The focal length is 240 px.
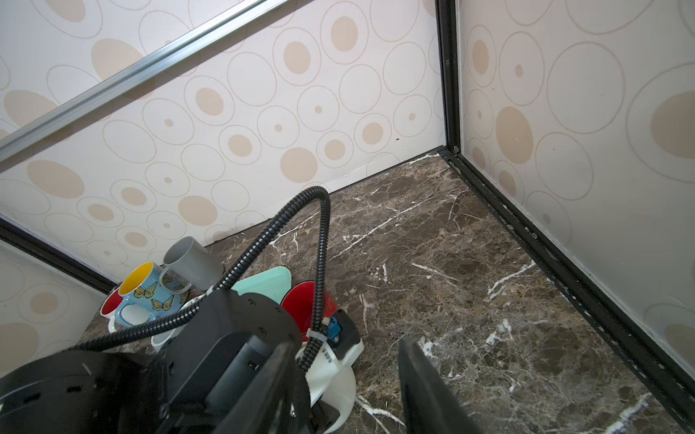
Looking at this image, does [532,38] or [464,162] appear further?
[464,162]

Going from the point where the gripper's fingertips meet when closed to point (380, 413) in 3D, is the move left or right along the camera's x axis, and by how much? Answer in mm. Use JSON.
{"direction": "right", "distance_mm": 46}

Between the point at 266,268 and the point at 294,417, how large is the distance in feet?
1.419

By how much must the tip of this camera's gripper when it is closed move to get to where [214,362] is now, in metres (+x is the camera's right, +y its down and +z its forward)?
(-0.077, 0.029, 0.045)

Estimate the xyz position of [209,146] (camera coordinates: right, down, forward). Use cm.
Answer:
(-35.2, -16.5, 62.4)

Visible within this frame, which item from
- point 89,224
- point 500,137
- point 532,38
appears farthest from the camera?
point 89,224

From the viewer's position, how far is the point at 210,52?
1.666 feet

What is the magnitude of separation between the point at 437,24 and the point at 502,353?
595mm

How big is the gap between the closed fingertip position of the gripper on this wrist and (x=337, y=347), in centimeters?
16.5

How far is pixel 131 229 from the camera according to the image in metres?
0.732

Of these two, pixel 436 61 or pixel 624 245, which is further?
pixel 436 61

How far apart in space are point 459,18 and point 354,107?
270 millimetres

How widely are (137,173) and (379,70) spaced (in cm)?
66.6

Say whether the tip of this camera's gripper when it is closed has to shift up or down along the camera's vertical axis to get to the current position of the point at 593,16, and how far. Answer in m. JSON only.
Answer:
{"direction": "up", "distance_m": 0.253}

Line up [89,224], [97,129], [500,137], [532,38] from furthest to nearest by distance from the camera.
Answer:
[89,224], [97,129], [500,137], [532,38]

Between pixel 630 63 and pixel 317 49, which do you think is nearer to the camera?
pixel 630 63

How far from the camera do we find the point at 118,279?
836 millimetres

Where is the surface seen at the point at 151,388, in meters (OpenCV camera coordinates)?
(-0.121, 0.100, 0.150)

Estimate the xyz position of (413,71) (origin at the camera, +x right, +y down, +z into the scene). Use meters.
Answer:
(0.161, -0.323, 0.583)

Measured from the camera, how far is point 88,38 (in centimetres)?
46.6

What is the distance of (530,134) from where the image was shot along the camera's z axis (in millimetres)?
418

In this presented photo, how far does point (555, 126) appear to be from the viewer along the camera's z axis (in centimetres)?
36.3

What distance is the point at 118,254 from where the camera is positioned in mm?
776

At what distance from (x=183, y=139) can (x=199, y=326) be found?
23.65 inches

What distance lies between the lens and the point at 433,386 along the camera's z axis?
0.225 ft

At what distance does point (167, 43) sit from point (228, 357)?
603 mm

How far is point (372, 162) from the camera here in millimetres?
715
